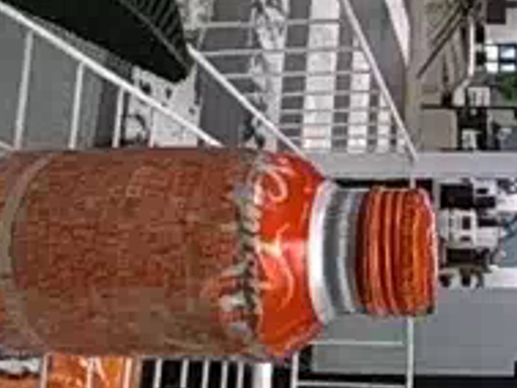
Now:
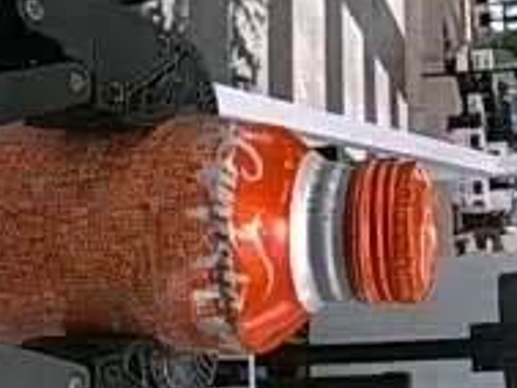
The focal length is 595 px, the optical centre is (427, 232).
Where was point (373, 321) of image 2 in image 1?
[386, 350]
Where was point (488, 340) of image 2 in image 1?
out of view
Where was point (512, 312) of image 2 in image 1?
out of view
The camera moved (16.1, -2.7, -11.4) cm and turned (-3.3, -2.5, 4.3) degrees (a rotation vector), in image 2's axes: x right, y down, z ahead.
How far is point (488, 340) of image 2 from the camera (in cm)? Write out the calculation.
Same point in image 1: out of view, so can't triangulate
Depth by eye: about 136.0 cm
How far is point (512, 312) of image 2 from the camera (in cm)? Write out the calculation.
Same point in image 1: out of view, so can't triangulate
Depth by eye: about 143.7 cm
